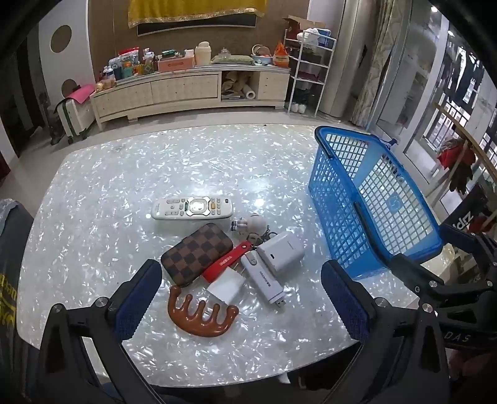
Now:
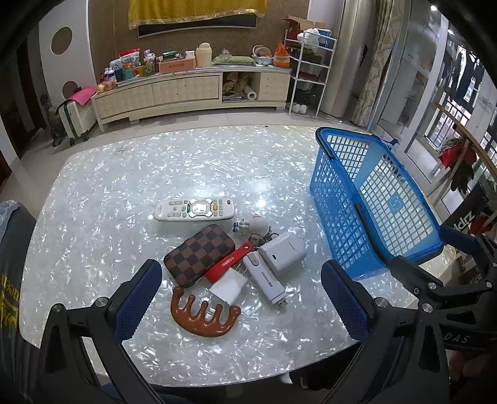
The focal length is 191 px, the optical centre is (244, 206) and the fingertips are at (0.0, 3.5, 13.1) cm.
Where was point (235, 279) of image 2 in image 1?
[233, 279]
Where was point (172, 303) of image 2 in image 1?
[169, 302]
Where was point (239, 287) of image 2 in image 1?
[236, 287]
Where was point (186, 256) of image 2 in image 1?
[183, 255]
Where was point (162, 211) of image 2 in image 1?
[159, 209]
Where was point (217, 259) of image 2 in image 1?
[214, 258]
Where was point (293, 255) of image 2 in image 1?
[291, 255]
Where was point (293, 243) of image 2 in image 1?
[291, 242]
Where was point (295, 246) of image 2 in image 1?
[293, 245]
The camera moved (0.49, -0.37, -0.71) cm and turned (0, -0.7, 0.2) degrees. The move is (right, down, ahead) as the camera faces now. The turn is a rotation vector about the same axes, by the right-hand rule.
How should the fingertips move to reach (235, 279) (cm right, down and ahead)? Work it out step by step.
In image 1: (233, 279)
Lens distortion: small
With the camera's turn undone = (233, 279) rotated by (0, 0.7, -0.2) degrees = (236, 279)
Shift in x = 236 - 235 = 1 px, too small to triangulate
Depth by eye: about 24.7 cm
Right of the camera: about -1.3 cm
Down from the camera: about 9.9 cm
Offset = (right, down, depth) - fingertips = (-1.3, 9.9, 24.7) - (0.0, 3.5, 13.1) = (-1.3, 6.4, 11.6) cm
Between the fingers? no
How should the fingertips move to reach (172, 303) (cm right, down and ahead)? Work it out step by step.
In image 1: (169, 302)
Lens distortion: too large to triangulate
Depth by eye: about 22.7 cm
Right of the camera: about -10.0 cm
Down from the camera: about 13.4 cm
Offset = (right, down, depth) - fingertips = (-10.0, 13.4, 22.7) - (0.0, 3.5, 13.1) = (-10.0, 9.9, 9.6) cm
Between the fingers? no
